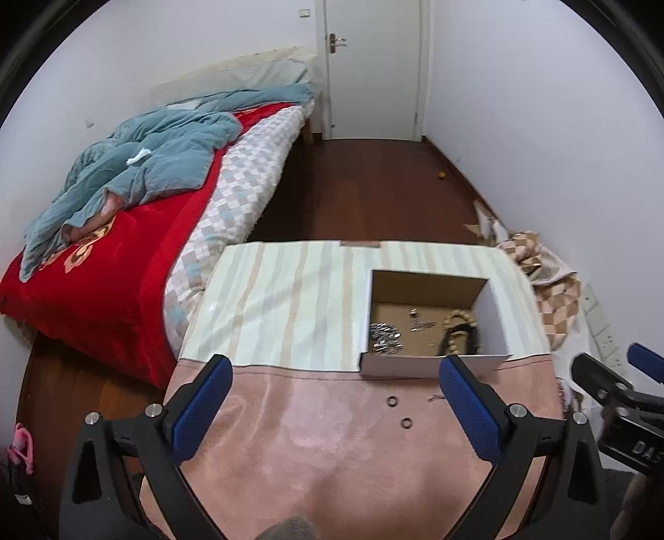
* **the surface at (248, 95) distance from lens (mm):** 1366
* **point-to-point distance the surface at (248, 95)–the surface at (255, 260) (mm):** 1645
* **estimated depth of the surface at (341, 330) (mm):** 343
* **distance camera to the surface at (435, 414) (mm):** 260
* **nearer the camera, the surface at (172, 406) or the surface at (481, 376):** surface at (172, 406)
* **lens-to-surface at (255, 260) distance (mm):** 437
